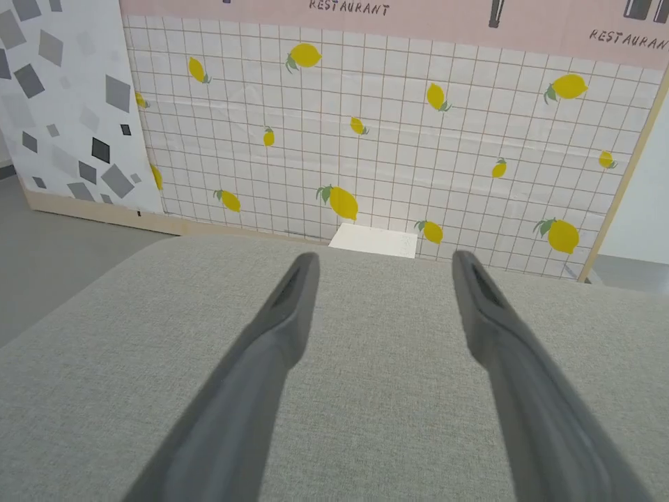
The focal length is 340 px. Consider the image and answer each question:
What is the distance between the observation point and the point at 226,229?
106.3 cm

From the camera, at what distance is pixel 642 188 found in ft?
2.759

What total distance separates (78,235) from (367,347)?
3.955ft

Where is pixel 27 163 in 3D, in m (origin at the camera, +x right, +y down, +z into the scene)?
(-0.980, -0.281, 1.148)

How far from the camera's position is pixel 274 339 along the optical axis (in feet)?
0.258

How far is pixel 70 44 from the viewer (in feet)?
2.902

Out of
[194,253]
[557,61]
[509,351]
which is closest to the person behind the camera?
[509,351]

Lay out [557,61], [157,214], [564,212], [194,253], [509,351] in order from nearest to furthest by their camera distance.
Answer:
[509,351], [194,253], [557,61], [564,212], [157,214]

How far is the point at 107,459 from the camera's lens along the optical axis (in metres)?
0.215

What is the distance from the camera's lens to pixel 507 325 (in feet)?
0.237

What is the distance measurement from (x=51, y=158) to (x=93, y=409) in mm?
1188

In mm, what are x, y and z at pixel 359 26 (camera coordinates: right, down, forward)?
(52, -481, 699)

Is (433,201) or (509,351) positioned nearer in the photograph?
(509,351)

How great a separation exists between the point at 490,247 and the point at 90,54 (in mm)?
1145

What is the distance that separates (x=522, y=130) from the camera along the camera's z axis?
711 millimetres

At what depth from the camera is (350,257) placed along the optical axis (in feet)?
1.387

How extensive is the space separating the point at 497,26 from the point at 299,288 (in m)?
0.792

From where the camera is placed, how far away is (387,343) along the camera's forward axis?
0.932ft

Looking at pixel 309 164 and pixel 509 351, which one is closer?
pixel 509 351

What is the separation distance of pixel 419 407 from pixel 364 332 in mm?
79

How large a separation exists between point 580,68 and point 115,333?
34.91 inches

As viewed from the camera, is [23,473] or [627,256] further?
[627,256]

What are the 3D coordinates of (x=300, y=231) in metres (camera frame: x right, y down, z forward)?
(-0.096, -0.058, 1.001)
